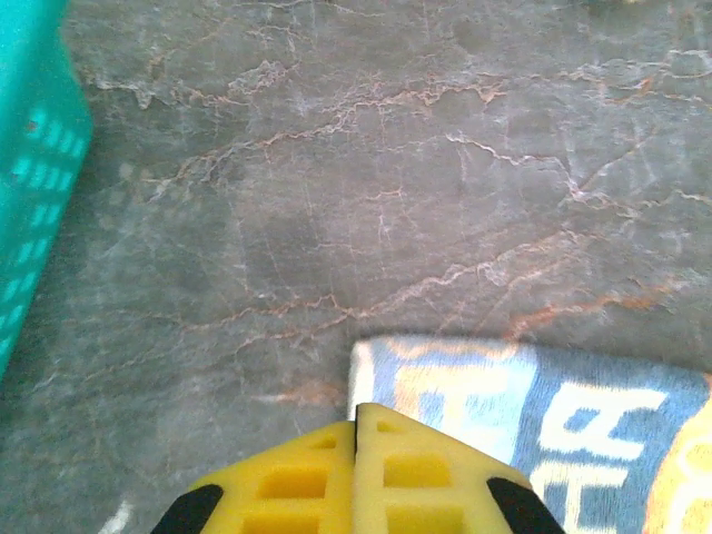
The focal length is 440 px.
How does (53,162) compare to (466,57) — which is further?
(466,57)

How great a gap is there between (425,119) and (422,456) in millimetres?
129

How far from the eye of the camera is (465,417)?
0.16 metres

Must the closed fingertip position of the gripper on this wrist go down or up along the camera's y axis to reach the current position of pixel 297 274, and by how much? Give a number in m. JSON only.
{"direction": "up", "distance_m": 0.032}

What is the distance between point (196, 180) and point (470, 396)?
126 mm

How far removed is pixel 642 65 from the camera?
177 millimetres

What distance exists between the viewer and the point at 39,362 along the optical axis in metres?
0.15

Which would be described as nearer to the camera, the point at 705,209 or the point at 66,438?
the point at 66,438

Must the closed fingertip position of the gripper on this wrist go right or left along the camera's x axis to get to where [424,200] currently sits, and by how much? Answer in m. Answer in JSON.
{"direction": "right", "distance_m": 0.027}

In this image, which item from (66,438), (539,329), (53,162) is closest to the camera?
(53,162)

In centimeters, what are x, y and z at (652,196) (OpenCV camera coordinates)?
(12.6, -3.0, 18.1)

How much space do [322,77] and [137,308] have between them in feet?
0.35

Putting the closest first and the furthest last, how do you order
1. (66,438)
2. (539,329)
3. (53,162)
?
(53,162), (66,438), (539,329)

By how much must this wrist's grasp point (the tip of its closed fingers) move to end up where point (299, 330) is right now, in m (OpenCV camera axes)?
(-0.020, -0.011, 0.068)

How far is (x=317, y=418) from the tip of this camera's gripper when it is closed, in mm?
76

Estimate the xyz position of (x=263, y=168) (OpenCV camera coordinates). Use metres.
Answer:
(-0.031, -0.036, 0.157)

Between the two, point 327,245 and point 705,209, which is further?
point 705,209

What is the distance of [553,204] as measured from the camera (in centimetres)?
17.4

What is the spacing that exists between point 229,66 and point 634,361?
0.20 metres

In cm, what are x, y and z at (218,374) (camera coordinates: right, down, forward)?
(-4.8, 3.8, 15.8)

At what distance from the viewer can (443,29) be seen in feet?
0.54

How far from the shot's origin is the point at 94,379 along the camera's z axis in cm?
15.2

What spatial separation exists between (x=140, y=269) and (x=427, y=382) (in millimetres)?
110

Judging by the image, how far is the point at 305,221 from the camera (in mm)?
160

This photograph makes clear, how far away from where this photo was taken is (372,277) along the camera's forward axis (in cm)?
16.5

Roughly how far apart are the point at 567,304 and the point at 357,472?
0.468 feet

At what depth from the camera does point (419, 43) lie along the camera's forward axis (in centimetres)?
16.3
